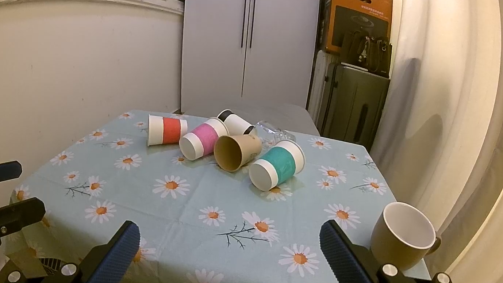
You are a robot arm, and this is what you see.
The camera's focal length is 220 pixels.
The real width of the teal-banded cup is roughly 5.9 centimetres.
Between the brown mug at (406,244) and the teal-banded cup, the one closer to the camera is the brown mug.
